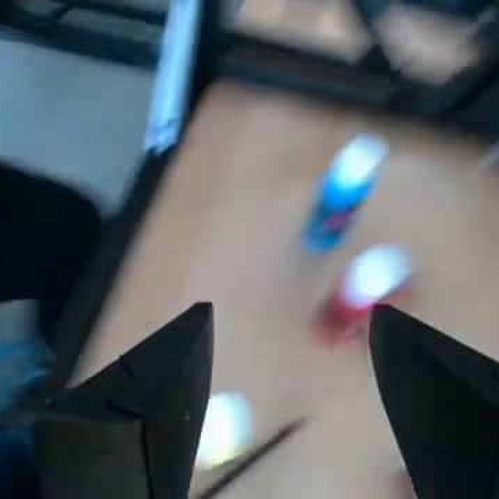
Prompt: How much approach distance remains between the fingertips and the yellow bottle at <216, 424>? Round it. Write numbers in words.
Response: Seven centimetres.

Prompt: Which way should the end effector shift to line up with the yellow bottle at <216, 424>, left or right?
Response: Left.

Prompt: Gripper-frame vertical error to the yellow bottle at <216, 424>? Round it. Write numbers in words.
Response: Down ten centimetres.

